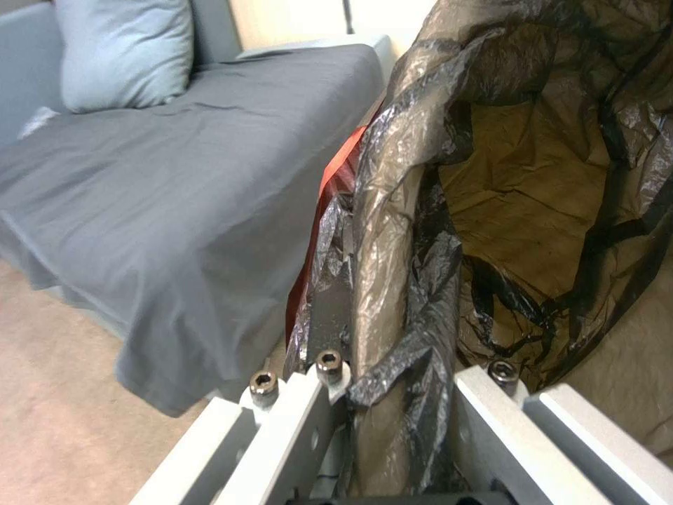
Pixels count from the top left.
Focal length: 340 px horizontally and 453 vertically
- distance from the point at (x=74, y=93) to the point at (x=73, y=418)?
(a) 28cm
(b) 39cm
(c) 78cm
(d) 55cm
- (c) 78cm
- distance from the point at (x=209, y=209) to the point at (x=270, y=281)?
(a) 6cm
(b) 20cm
(c) 13cm
(d) 9cm
- (c) 13cm
- distance from the point at (x=244, y=210) to the point at (x=331, y=78)?
(a) 33cm
(b) 105cm
(c) 59cm
- (a) 33cm
- Is the point at (x=331, y=78) nearer the camera than the point at (x=209, y=209) is?
(a) No
(b) Yes
- (a) No
- How far off is the point at (x=244, y=210) from whoever took this picture?
(a) 23cm
(b) 49cm
- (b) 49cm
- distance from camera to the point at (x=74, y=93)?
(a) 178cm
(b) 102cm
- (b) 102cm
- I'm checking: the point at (x=270, y=281) further than 100cm from the camera?
(a) No
(b) Yes
- (a) No
- Looking at this photo, what's the depth of the point at (x=160, y=187)?
(a) 53cm
(b) 86cm
(c) 33cm
- (a) 53cm
